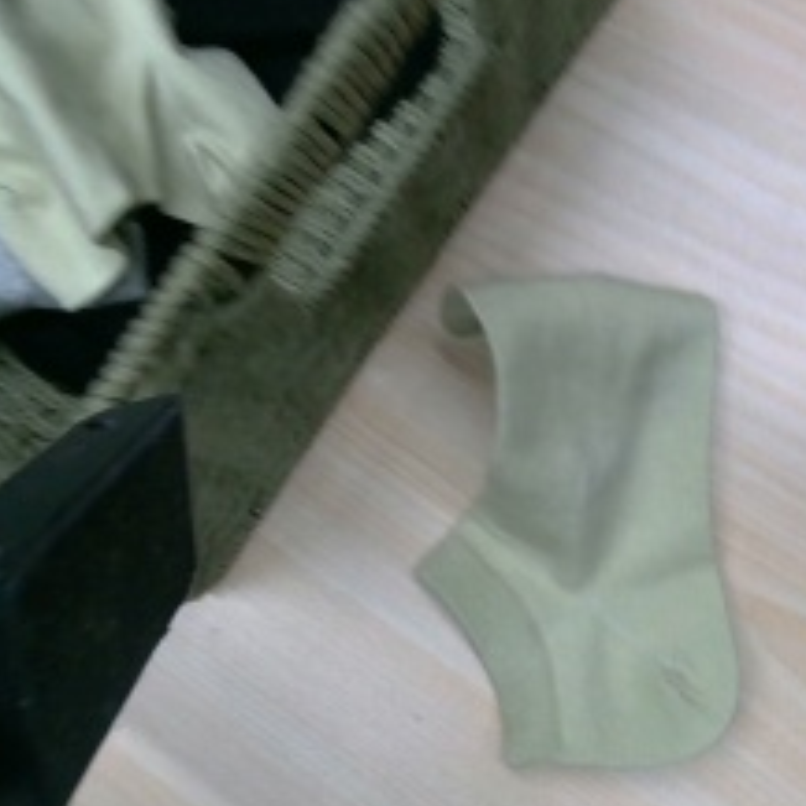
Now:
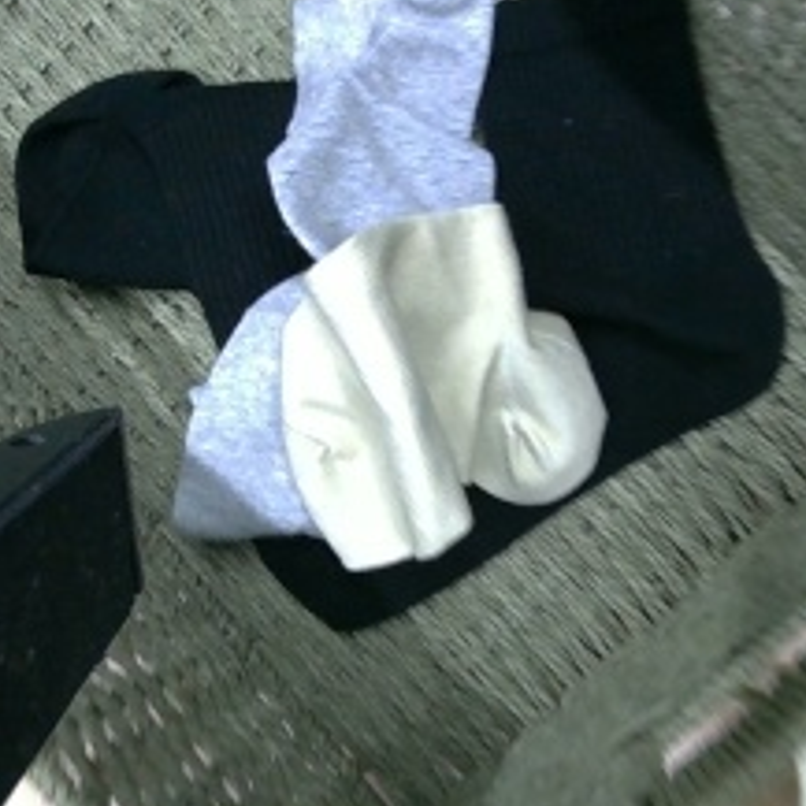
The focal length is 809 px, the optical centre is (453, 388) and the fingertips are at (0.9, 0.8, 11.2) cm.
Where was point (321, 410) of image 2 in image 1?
out of view
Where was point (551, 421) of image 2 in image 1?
[224, 126]
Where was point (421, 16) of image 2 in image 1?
out of view
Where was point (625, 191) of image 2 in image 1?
out of view
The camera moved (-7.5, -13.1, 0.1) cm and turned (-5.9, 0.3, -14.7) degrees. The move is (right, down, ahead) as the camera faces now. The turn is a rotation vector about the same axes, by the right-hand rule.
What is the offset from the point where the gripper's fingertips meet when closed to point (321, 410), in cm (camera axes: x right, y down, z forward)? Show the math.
In image 1: out of view, so can't triangulate
Estimated depth ≈ 22.6 cm
Right of the camera = (x - centre x) · depth / focal length = (321 - 453) · 22.6 / 809 = -3.7 cm
Down from the camera = (y - centre y) · depth / focal length = (410 - 388) · 22.6 / 809 = 0.6 cm
Offset = (right, down, depth) - fingertips = (-3.7, 0.6, 22.6) - (0.9, 0.8, 11.2) = (-4.6, -0.2, 11.4) cm
Would closing now pinch that exact spot? no
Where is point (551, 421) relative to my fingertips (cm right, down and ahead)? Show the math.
In image 1: (224, 126)
Lens distortion: small
Without the rotation = (224, 126) rotated by (5.9, -0.3, 14.7) degrees = (298, -23)
Shift in y = -23 - 421 = -444 px
Pixels from centre = -23 - 388 = -411 px
Depth = (focal length · move down - pixels from centre · move ahead) / shift = (809 · (-13.1) - (-411) · 0.1) / (-444) = (-10597.9 - (-41.1)) / (-444) = -10556.8 / (-444) = 23.8 cm
Right of the camera = (x - centre x) · depth / focal length = (551 - 453) · 23.8 / 809 = 2.9 cm
Down from the camera = (y - centre y) · depth / focal length = (421 - 388) · 23.8 / 809 = 1.0 cm
Offset = (right, down, depth) - fingertips = (2.9, 1.0, 23.8) - (0.9, 0.8, 11.2) = (2.0, 0.2, 12.6) cm
Would closing now pinch that exact spot? no
